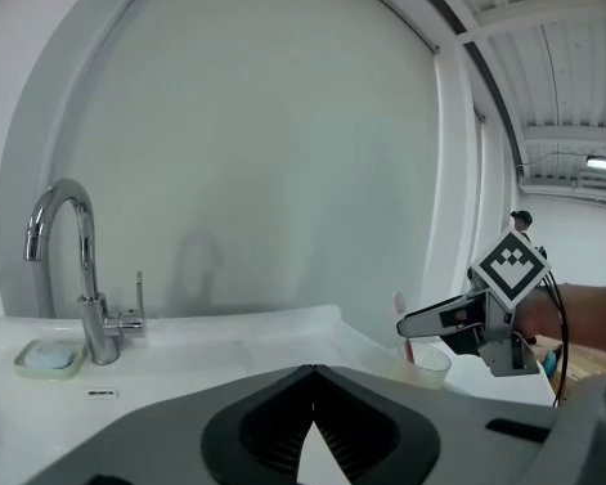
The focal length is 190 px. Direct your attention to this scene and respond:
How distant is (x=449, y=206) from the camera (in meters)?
0.972

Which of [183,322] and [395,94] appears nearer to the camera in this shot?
[183,322]

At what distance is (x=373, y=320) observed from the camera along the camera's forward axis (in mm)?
809

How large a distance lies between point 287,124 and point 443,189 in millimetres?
1002

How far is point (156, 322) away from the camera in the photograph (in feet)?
0.954

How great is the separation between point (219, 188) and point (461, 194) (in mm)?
1212

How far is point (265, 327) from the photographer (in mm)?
396

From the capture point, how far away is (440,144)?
102.2 cm

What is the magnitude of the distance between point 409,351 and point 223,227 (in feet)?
1.562

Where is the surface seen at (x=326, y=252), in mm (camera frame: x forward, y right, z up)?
(643, 77, -34)

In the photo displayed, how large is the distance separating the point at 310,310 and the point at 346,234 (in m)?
0.322

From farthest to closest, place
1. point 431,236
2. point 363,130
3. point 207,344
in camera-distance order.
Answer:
point 431,236 → point 363,130 → point 207,344

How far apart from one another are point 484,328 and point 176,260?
1.920ft

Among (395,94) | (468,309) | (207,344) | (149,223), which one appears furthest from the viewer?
(395,94)

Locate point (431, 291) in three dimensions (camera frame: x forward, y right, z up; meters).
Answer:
(0.999, 0.770, -0.278)

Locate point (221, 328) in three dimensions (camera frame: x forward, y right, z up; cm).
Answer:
(35.1, -16.5, -17.0)

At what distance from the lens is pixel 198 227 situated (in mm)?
448

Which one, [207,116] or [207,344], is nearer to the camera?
[207,344]

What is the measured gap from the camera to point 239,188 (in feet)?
1.616

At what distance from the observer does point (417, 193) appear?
0.908 meters

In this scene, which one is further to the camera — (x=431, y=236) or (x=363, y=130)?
(x=431, y=236)

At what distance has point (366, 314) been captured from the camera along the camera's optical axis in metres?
0.777

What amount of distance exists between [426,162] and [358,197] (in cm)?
60.8
